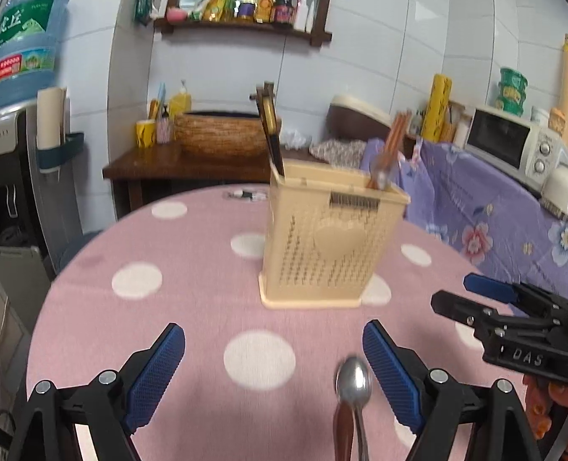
**Question:** The loose metal spoon near column 353, row 386 — depth, in cm? No need to be exact.
**Answer:** 20 centimetres

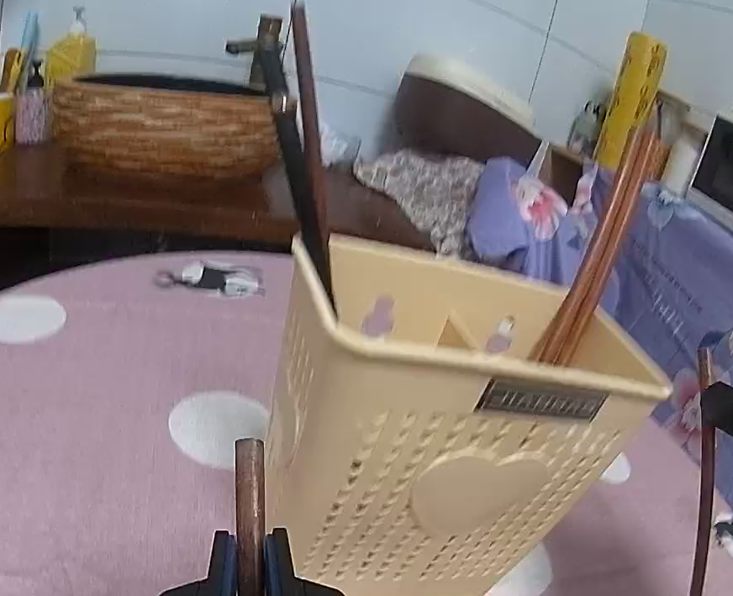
**Question:** The point at column 573, row 350 — depth, in cm? No need to be exact.
**Answer:** 22 centimetres

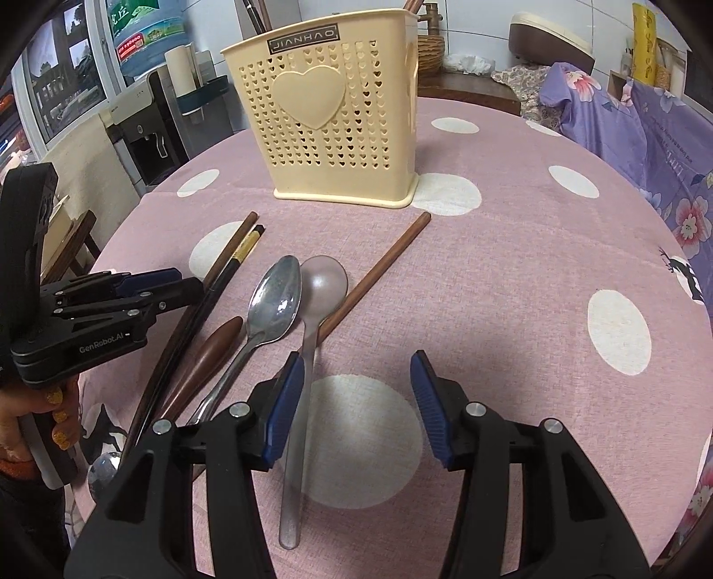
**Question:** The wooden-handled utensil near column 210, row 356 — depth, in cm? No need to be exact.
**Answer:** 14 centimetres

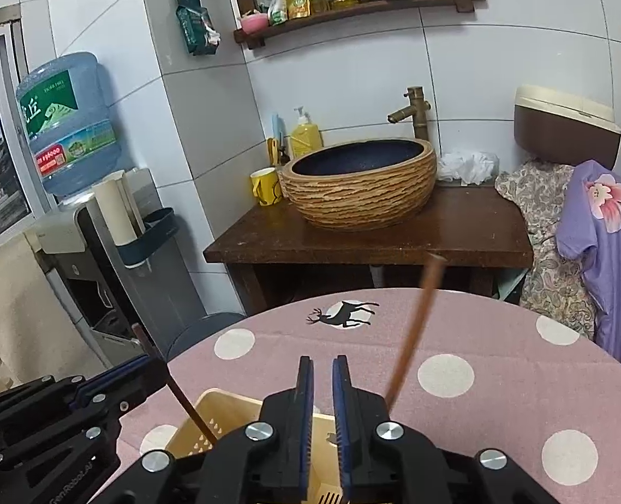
**Question:** The point at column 173, row 412 — depth, in cm? No need to be exact.
**Answer:** 40 centimetres

